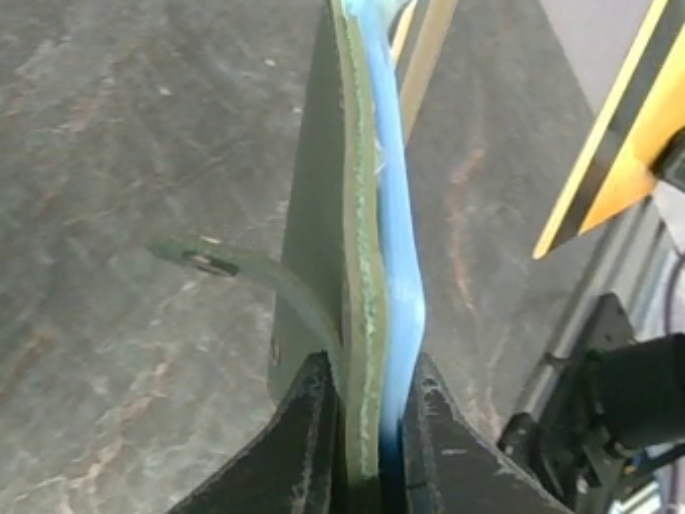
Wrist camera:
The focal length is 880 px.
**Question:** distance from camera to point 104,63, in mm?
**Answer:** 314

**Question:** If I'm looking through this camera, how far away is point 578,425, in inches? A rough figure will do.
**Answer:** 20

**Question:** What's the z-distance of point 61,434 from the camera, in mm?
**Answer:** 256

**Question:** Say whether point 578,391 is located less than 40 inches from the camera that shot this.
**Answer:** Yes.

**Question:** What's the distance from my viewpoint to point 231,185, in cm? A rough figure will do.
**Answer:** 35

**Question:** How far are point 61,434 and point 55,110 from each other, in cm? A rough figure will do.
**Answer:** 11

